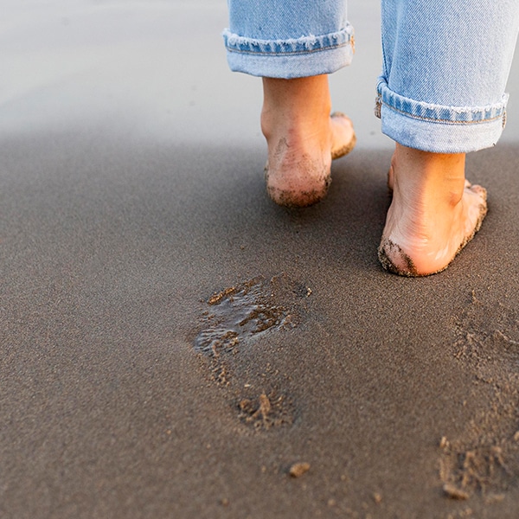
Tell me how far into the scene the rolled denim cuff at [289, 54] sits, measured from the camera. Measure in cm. About 106.8 cm.
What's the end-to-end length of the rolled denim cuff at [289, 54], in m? It's about 0.165 m long.
